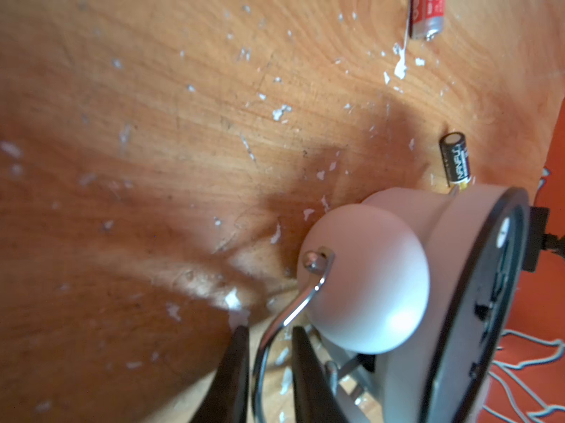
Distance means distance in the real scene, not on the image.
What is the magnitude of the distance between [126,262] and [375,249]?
0.07m

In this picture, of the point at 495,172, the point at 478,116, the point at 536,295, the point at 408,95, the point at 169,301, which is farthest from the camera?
the point at 536,295

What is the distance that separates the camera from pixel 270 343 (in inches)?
3.34

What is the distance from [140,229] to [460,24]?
21.8 cm

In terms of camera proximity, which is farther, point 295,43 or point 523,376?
point 523,376

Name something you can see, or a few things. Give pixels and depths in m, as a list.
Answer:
- alarm clock (365, 278): 0.077 m

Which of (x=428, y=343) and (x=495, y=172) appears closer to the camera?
(x=428, y=343)

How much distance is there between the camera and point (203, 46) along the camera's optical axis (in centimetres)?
6.6

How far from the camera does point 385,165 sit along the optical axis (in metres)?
0.14

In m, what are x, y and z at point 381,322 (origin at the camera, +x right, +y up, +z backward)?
(0.030, -0.032, -0.076)

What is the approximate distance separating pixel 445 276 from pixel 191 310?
0.09 meters

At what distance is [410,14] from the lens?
0.12 meters

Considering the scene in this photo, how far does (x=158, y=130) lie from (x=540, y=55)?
439 millimetres

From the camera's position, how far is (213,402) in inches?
2.44

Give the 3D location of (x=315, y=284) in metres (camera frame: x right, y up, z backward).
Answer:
(0.011, -0.023, -0.083)

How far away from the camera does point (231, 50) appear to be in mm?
71

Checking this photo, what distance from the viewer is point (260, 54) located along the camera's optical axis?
0.254ft

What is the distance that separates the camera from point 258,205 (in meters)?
0.09
